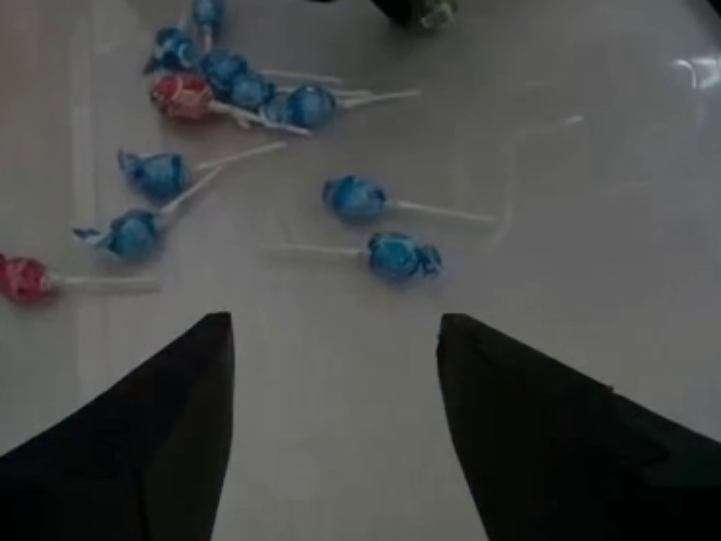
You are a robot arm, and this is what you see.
Prompt: If the centre marker had to be moved to sit on the red-wrapped lollipop at pixel (20, 277), should the marker go left or right?
Response: left

Prompt: Are both of these false from the camera's view: 'the red-wrapped lollipop at pixel (20, 277) is right of the gripper' and 'the gripper is left of the red-wrapped lollipop at pixel (20, 277)'?
Response: yes

